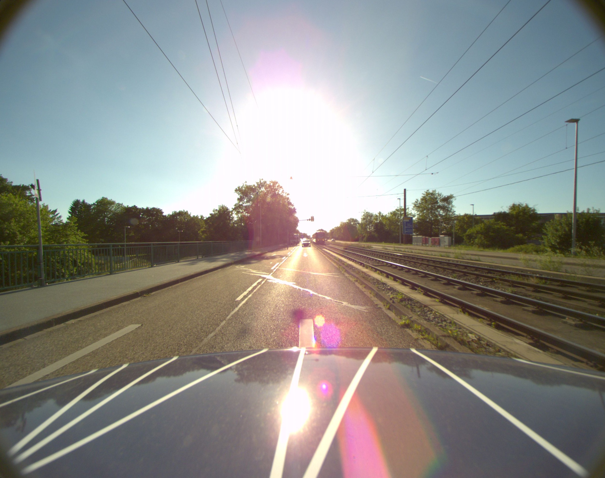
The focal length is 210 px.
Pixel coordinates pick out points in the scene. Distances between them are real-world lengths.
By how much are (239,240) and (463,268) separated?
977 inches

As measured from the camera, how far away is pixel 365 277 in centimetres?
821

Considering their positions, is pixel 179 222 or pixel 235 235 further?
pixel 179 222

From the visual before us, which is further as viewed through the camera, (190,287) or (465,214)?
(465,214)

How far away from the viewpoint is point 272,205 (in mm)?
49342

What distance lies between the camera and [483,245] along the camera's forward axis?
77.9 ft

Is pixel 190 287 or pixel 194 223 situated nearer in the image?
pixel 190 287

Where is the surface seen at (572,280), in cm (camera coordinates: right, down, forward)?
(915, 133, 723)

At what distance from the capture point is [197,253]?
1647 centimetres

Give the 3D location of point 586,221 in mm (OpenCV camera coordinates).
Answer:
(17896, -1230, 13437)

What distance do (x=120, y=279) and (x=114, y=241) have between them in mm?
70540

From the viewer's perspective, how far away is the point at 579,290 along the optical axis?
619 cm

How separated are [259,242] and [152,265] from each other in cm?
3151

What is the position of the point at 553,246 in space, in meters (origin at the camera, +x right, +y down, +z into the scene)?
(17.60, 0.38, 14.97)

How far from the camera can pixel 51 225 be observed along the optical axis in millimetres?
25363

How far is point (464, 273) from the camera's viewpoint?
32.0ft

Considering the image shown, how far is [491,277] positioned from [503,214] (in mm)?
39873

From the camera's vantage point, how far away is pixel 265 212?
2009 inches

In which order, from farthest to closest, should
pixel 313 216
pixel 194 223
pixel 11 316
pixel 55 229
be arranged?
pixel 194 223 > pixel 313 216 > pixel 55 229 > pixel 11 316

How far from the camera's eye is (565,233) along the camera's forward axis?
13.9 metres

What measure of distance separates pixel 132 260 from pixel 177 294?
542cm

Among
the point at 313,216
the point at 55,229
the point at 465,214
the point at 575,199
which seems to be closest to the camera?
the point at 575,199

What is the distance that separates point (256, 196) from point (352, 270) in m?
38.5
